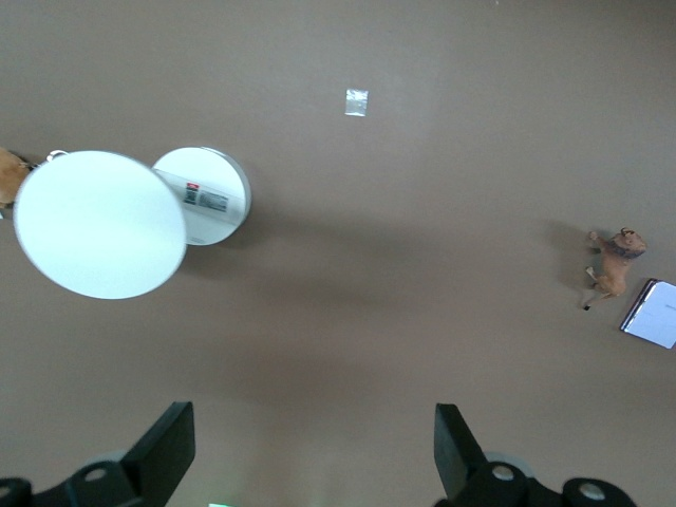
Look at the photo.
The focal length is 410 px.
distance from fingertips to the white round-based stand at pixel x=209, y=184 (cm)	38.5
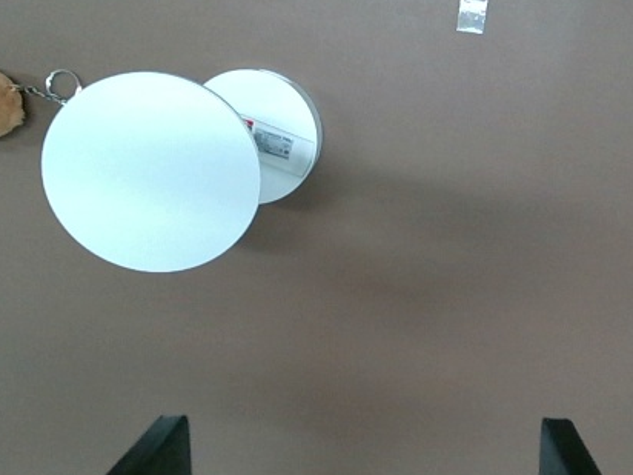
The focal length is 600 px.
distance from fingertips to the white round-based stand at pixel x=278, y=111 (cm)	38.9
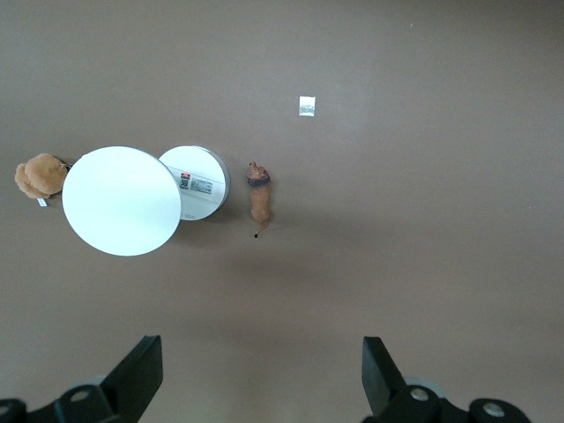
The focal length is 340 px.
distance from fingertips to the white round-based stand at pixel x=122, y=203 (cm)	25.8
